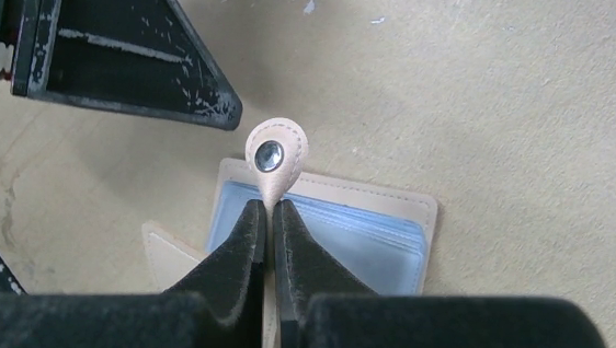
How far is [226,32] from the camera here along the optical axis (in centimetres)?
25.2

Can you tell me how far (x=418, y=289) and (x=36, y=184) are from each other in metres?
0.246

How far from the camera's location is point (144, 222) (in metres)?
0.256

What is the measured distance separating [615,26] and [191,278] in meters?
0.180

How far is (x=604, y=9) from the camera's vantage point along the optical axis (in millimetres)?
183

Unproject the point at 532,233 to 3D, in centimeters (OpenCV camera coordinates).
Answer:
(8.2, 2.2, 18.1)

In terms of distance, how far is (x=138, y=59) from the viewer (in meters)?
0.174

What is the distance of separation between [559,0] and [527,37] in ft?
0.059

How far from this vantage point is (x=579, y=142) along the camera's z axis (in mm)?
179

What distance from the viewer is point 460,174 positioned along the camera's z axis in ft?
0.637

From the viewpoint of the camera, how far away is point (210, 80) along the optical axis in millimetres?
190

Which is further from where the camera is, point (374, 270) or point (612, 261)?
point (374, 270)

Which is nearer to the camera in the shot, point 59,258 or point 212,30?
point 212,30

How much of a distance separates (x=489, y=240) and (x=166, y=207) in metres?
0.159

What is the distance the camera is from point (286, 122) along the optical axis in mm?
142

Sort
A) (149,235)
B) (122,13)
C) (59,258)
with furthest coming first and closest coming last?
(59,258), (149,235), (122,13)

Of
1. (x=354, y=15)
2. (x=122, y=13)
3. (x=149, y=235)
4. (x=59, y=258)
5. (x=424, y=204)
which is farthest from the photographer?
(x=59, y=258)

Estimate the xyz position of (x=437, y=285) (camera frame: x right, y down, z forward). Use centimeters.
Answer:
(5.0, 4.4, 19.2)

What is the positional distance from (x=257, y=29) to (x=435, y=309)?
0.229m

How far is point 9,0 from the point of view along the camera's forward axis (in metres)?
0.148

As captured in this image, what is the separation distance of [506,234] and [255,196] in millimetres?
111

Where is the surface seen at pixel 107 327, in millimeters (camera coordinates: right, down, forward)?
(-14, 11, 32)

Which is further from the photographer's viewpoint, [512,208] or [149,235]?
[149,235]
